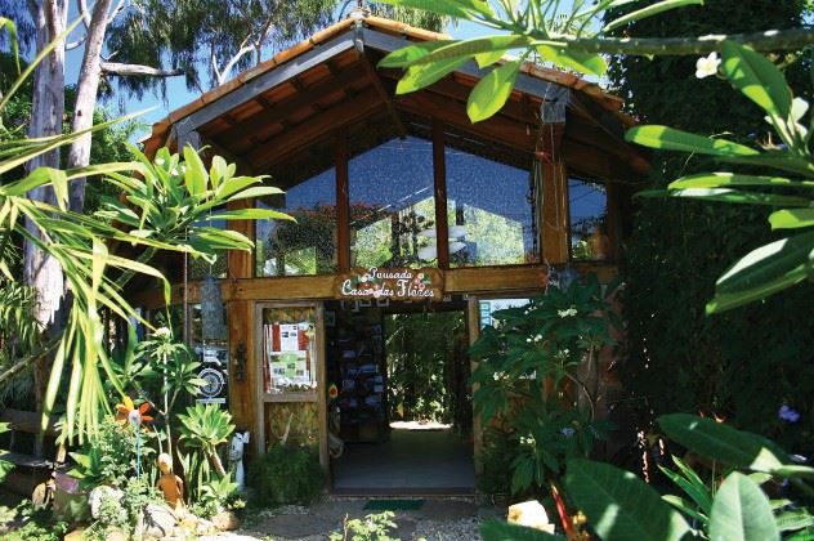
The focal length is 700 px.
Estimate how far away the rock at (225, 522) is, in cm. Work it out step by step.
Edges: (211, 521), (239, 521)
Physical span ≈ 21.1 cm
Span in pixels = 239 − 211 = 28 px
Depth = focal length × physical span ÷ span in pixels = 700 × 21.1 ÷ 28 = 527.5 cm
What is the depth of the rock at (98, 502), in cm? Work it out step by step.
Edges: (90, 513), (122, 492)
Physical span ≈ 27.8 cm
Span in pixels = √((122 − 90)² + (513 − 492)²) = 38 px
Depth = focal length × physical span ÷ span in pixels = 700 × 27.8 ÷ 38 = 512.1 cm
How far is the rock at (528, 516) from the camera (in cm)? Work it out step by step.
Edges: (506, 513), (554, 526)
Physical span ≈ 20.4 cm
Span in pixels = √((554 − 506)² + (526 − 513)²) = 50 px
Depth = focal length × physical span ÷ span in pixels = 700 × 20.4 ÷ 50 = 285.6 cm
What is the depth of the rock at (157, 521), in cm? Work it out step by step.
Edges: (140, 521), (176, 521)
Physical span ≈ 25.8 cm
Span in pixels = 176 − 140 = 36 px
Depth = focal length × physical span ÷ span in pixels = 700 × 25.8 ÷ 36 = 501.7 cm
